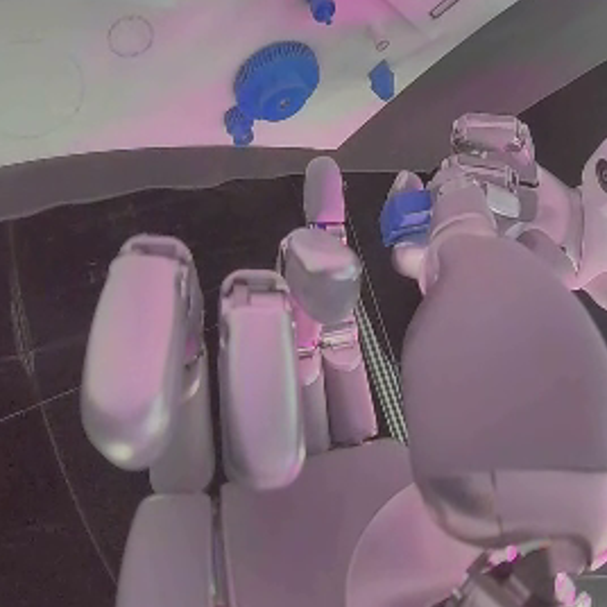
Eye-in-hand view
> Find the distance between the surface at 322,78 and the camera. Report lengths in centimeters. Return JSON.
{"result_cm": 21.3}
> Estimate the distance that separates the surface at 270,96 and the surface at 356,193. Report lengths in centimeters. Return JSON.
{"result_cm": 92.5}
> Going by depth from the camera, is the surface at 356,193 the nearer one relative to the surface at 293,112? Return JSON.
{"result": false}
> How far away from the viewer does the surface at 270,96 sit (centimeters)? Return JSON.
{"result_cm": 18.3}
